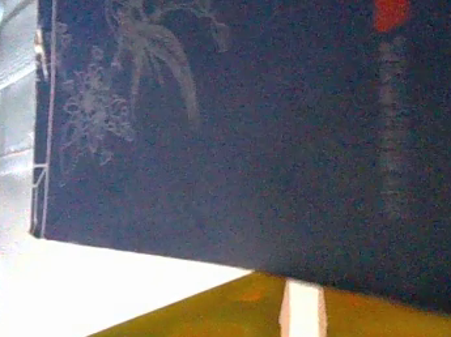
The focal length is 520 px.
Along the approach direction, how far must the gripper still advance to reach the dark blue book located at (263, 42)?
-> 2.6 cm.
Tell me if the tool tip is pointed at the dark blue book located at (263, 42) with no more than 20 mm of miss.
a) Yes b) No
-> b
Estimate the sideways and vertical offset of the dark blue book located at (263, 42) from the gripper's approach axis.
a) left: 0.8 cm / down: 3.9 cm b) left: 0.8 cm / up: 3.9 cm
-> b
